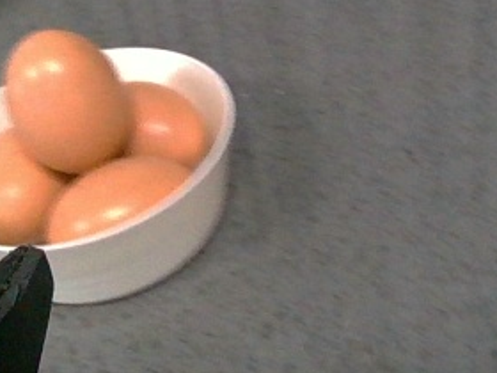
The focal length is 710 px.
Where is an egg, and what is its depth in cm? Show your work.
Location: (68, 100)
Edges: (30, 36), (100, 164)
Apparent size = √((100 - 30)² + (164 - 36)²) = 146 px
Physical size ≈ 5.1 cm
Distance = focal length × physical size / apparent size = 710 × 5.1 / 146 = 24.8 cm
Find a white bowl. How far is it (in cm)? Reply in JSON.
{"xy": [114, 263], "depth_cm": 23.1}
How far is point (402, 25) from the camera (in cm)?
38.5
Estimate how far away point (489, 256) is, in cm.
25.0
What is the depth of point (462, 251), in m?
0.25
